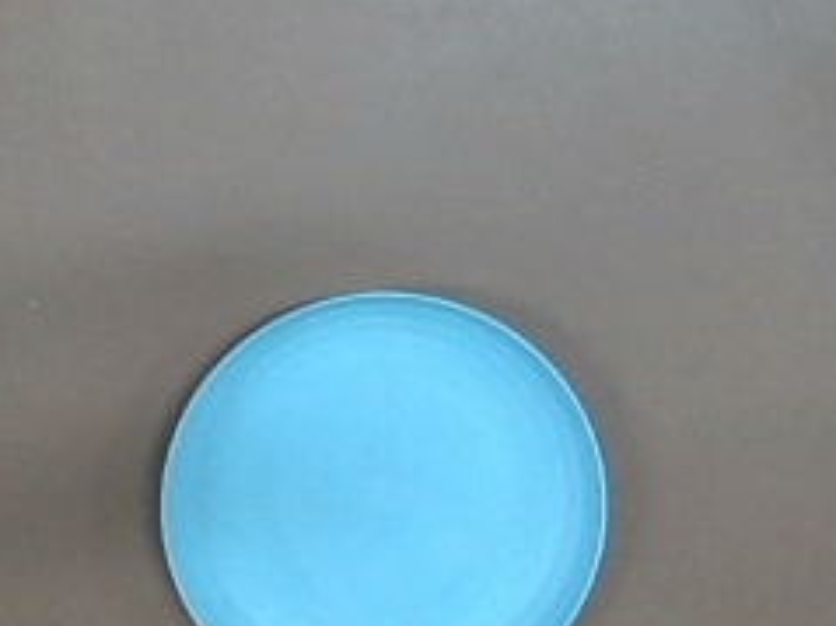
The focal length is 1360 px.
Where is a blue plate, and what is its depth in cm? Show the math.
Position in the image: (386, 484)
Opposite edges: (162, 505), (603, 505)
Size in pixels = 603 - 162 = 441 px
Physical size ≈ 20.0 cm
Depth = focal length × physical size / size in pixels = 1360 × 20.0 / 441 = 61.7 cm
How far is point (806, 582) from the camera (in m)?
0.630
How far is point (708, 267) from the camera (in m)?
0.612
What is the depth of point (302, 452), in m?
0.620
